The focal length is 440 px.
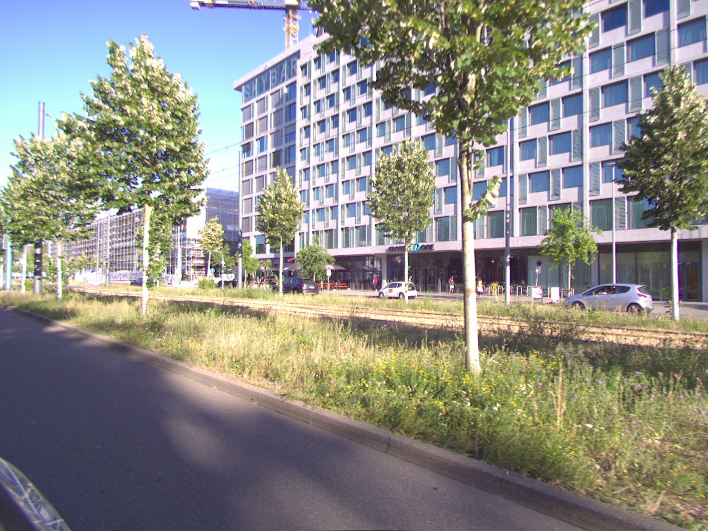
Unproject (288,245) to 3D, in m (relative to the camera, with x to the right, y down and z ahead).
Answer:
(-4.05, -1.22, 27.75)

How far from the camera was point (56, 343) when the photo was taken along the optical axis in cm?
976

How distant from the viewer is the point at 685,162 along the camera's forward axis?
1180 cm

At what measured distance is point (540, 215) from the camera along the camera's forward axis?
36.1 m

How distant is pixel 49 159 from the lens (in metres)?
18.6

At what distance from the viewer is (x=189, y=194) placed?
12733 millimetres

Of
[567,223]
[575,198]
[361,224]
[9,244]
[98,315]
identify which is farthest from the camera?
[361,224]

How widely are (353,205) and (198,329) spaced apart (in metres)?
44.5

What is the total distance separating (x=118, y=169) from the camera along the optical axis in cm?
1182

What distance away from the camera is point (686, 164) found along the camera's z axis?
12.0 meters

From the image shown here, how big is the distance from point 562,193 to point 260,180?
4947cm

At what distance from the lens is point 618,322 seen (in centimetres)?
1230

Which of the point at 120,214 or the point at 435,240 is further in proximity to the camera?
the point at 435,240

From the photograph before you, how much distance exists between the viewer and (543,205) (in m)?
35.9

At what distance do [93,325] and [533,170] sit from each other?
3448cm

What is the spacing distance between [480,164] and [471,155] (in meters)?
0.25

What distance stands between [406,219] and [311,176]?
39927mm

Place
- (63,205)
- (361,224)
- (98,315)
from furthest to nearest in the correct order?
(361,224) > (63,205) > (98,315)

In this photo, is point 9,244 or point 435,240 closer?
point 9,244

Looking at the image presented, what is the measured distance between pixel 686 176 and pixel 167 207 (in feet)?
48.5

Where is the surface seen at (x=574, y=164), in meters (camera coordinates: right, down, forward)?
(17.38, -7.69, 34.15)

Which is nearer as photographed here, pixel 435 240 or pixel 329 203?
pixel 435 240

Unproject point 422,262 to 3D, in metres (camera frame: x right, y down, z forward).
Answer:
(9.14, -0.40, 58.19)
